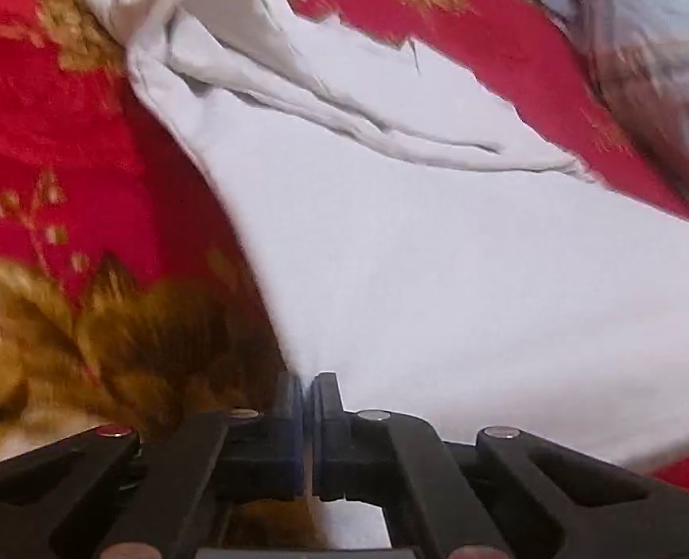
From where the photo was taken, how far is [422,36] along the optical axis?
0.777 metres

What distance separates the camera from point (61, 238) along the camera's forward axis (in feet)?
0.940

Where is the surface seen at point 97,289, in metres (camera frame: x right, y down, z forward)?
(-0.125, 0.006, 0.283)

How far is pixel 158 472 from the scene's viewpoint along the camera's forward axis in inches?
3.19

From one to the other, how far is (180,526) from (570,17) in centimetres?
161.9

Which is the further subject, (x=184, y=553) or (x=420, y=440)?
(x=420, y=440)

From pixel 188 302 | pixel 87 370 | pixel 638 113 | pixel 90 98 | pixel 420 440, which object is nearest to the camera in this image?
pixel 420 440

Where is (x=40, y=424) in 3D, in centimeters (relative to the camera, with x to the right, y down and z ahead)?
(-13.2, 6.5, 23.1)

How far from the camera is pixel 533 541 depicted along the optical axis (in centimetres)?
7.3

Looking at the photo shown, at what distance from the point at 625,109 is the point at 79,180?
1.103m

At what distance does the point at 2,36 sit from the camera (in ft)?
1.141

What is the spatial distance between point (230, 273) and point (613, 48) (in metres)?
1.087

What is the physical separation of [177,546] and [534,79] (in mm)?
1026

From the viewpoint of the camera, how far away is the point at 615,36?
1.077 m

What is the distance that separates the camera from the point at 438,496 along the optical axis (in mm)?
78

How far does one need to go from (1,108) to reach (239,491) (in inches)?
12.58

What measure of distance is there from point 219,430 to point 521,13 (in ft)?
4.607

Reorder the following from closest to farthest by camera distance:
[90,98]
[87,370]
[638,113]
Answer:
[87,370] → [90,98] → [638,113]

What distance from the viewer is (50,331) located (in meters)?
0.258

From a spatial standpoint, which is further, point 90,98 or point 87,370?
point 90,98

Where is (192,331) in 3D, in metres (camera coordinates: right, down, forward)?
(-0.078, 0.027, 0.300)

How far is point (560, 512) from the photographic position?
0.071 metres

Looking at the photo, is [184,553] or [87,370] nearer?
[184,553]
